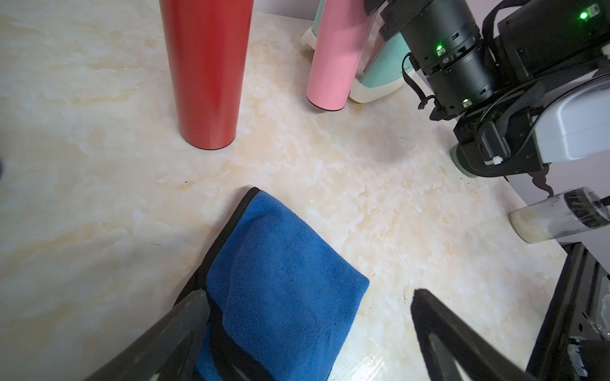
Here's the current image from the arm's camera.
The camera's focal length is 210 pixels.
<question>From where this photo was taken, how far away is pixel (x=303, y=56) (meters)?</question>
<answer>0.431 m</answer>
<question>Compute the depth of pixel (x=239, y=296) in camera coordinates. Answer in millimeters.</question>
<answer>164 mm</answer>
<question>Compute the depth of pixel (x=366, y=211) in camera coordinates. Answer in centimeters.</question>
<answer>30.2 cm</answer>
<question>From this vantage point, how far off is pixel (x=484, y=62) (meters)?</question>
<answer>0.210 m</answer>
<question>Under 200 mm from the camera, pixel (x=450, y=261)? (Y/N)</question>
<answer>N</answer>
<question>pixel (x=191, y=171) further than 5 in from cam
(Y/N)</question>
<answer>Y</answer>
